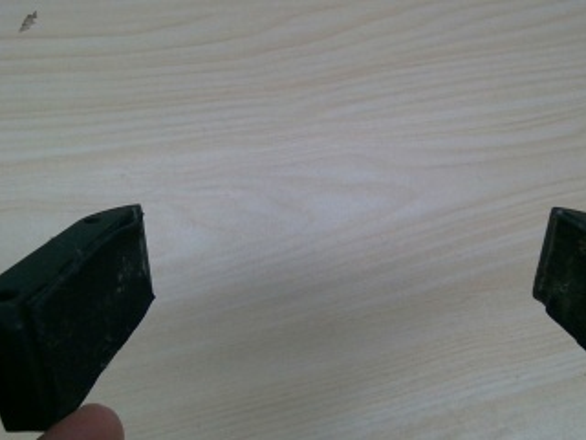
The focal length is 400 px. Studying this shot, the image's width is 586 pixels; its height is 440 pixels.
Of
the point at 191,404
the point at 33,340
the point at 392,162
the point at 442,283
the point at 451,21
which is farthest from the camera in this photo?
the point at 451,21

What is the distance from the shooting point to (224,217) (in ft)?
0.655

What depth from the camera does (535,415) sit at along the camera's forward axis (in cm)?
17.4

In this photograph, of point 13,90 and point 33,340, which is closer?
point 33,340

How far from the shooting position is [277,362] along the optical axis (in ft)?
0.579

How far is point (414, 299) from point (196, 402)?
0.109 metres

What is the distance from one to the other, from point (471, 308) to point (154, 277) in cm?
15.2

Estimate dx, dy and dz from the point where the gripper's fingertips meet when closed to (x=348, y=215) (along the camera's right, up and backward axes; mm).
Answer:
(13, 4, -93)

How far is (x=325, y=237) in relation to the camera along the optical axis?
0.199m

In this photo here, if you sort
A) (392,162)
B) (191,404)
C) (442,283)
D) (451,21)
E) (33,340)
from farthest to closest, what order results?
(451,21), (392,162), (442,283), (191,404), (33,340)

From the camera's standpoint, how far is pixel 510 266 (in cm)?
19.9

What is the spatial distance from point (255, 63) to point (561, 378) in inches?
9.09

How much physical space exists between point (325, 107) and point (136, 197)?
0.113 m

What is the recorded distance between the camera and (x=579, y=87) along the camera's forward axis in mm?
247

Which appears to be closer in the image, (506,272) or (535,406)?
(535,406)

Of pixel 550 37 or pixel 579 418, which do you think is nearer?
pixel 579 418

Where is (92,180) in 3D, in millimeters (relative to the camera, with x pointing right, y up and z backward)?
(-99, 20, -202)

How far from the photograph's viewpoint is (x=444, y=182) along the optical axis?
215 mm

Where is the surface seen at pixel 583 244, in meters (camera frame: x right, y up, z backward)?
(0.060, -0.005, -0.078)

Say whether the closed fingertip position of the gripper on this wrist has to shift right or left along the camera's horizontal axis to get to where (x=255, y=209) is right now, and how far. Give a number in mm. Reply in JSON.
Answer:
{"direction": "left", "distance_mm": 35}

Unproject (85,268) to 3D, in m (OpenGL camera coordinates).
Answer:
(-0.037, -0.009, -0.073)

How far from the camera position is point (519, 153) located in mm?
224

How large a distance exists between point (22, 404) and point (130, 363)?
0.375ft

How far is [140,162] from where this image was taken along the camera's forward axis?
208 millimetres

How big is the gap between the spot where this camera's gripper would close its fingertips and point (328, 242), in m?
0.088

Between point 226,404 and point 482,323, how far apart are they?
0.124m

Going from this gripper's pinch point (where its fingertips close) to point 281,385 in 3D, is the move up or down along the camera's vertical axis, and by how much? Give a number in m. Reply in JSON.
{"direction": "down", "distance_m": 0.070}
